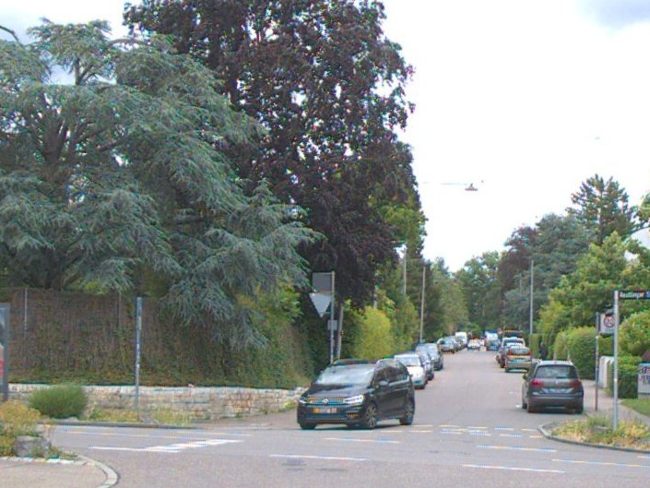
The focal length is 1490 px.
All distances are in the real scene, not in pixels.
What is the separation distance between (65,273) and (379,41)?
22.7 metres

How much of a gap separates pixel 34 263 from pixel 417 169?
968 inches

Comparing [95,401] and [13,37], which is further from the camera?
[13,37]

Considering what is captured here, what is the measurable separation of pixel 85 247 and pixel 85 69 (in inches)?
188

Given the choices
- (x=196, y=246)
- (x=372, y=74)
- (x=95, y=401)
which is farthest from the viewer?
(x=372, y=74)

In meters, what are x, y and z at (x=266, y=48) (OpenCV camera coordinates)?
(-2.25, -7.32, 59.80)

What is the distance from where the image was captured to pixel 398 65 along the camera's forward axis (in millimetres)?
57770

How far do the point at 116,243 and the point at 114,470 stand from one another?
1901cm

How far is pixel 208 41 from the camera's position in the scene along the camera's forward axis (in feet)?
193

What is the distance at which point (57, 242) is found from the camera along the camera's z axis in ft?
131

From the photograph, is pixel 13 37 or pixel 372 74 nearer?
pixel 13 37

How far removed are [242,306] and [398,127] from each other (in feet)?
57.5

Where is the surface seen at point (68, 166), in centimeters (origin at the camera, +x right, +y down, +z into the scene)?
(-663, -189, 3973)

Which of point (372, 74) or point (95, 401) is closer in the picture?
point (95, 401)

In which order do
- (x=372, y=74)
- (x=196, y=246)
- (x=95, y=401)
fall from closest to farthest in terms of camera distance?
(x=95, y=401), (x=196, y=246), (x=372, y=74)

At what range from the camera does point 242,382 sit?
43449 mm

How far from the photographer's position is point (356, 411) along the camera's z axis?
35651 mm

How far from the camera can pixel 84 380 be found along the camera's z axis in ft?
128

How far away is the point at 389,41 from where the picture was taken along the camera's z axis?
58.4 m

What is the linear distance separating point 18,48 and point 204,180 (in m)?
6.72

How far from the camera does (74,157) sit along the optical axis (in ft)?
140

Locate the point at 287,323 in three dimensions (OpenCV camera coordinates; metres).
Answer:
(-1.26, 2.57, 50.72)

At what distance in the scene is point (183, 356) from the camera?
4174 cm
